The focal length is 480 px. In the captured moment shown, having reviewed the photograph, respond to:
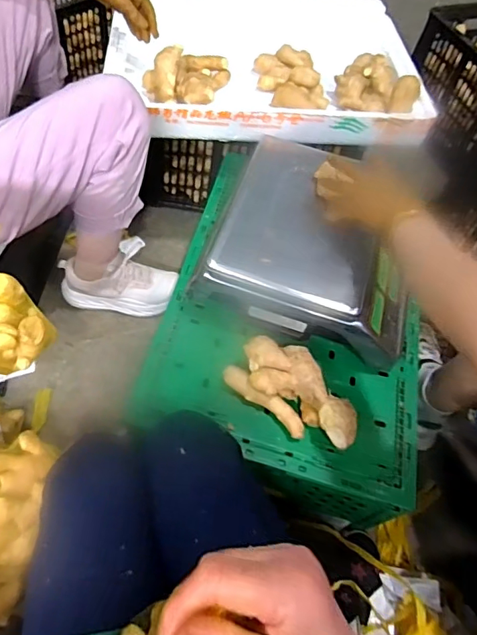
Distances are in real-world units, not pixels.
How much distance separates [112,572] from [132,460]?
0.109 metres

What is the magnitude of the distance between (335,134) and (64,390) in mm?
704

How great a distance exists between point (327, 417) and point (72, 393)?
490 mm

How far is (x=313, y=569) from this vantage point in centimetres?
25.3

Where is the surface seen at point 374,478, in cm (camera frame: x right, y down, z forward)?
(17.5, 21.0, 68.3)

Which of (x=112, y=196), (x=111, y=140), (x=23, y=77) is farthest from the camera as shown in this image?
(x=23, y=77)

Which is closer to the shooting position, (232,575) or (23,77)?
(232,575)

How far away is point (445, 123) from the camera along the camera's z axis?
1365mm

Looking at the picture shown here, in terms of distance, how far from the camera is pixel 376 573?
79.4cm

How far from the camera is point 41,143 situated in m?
0.621

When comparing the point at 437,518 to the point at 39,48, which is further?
the point at 437,518

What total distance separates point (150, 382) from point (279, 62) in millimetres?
685

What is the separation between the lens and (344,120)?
867 millimetres

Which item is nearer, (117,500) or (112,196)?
(117,500)

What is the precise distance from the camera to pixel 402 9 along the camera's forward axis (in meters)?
2.054

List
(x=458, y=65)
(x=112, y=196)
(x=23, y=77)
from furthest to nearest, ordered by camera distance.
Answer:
(x=458, y=65) > (x=23, y=77) > (x=112, y=196)

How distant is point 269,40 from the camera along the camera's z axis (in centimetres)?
104.5

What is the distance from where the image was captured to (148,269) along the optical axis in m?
0.975

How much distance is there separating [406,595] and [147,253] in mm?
792

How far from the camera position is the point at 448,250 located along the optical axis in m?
0.509

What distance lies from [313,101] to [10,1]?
57.4 centimetres

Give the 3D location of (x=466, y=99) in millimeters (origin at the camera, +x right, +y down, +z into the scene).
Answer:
(596, -586, 1293)

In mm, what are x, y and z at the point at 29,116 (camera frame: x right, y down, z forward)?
(-291, -280, 615)
